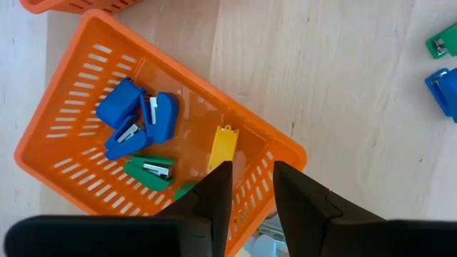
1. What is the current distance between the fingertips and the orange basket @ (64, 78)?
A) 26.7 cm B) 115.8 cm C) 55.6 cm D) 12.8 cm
D
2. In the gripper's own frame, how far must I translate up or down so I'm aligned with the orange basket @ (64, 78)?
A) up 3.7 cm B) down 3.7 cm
A
